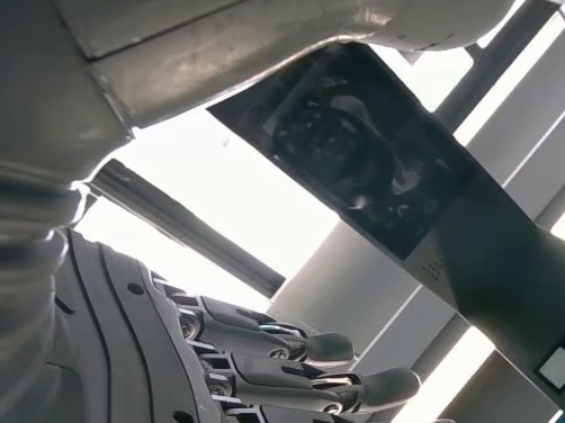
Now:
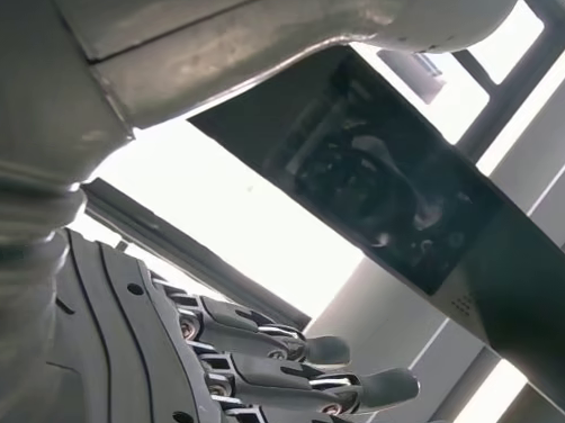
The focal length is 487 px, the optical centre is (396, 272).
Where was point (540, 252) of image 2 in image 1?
[511, 222]
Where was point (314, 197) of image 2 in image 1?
[291, 158]
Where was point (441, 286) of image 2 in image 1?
[413, 251]
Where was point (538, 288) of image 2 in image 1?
[507, 256]
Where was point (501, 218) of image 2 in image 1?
[475, 188]
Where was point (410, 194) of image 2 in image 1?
[386, 158]
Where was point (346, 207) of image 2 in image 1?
[322, 169]
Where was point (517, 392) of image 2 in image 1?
[484, 357]
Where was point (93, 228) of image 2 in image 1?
hidden
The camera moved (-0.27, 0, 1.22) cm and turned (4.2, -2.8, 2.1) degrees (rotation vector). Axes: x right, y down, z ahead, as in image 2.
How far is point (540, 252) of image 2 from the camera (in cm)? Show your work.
Same point in image 1: (511, 222)
Lens distortion: small
Corrected for the turn = (511, 222) rotated by (-4.2, 2.8, -2.1) degrees = (534, 253)
Disparity in x = 534 - 540 = -6 px, too small to triangulate
Estimated depth ≈ 54.4 cm
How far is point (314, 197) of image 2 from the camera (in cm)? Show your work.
Same point in image 1: (291, 158)
Lens distortion: small
Corrected for the turn = (291, 158) rotated by (-4.2, 2.8, -2.1) degrees = (314, 199)
Disparity in y = 199 - 197 = 2 px, too small to triangulate
Estimated depth ≈ 46.5 cm
